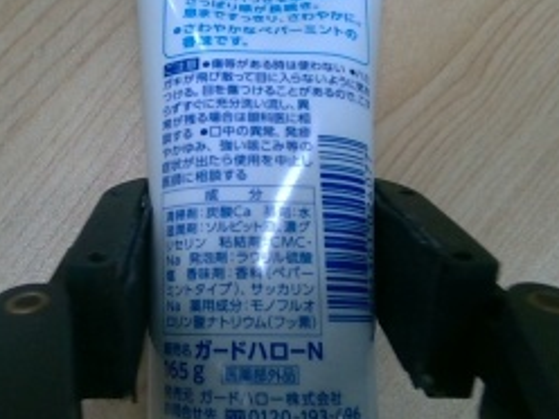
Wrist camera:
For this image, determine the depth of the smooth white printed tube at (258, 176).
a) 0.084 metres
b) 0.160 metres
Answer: a
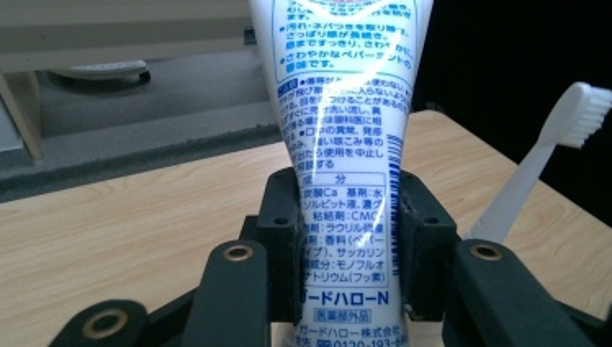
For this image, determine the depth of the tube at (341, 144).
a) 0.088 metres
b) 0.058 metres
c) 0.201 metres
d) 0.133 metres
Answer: a
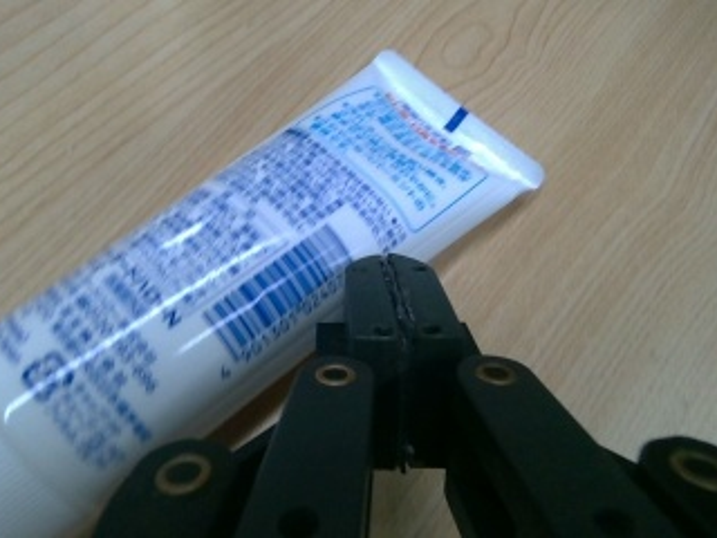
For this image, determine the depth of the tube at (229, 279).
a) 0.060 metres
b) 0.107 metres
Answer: b
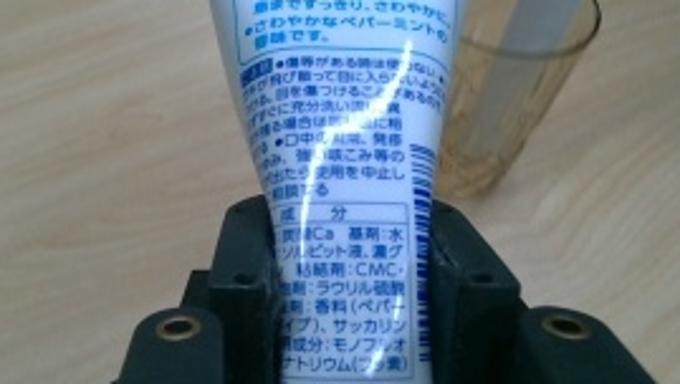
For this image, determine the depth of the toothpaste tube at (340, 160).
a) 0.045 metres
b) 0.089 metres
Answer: b
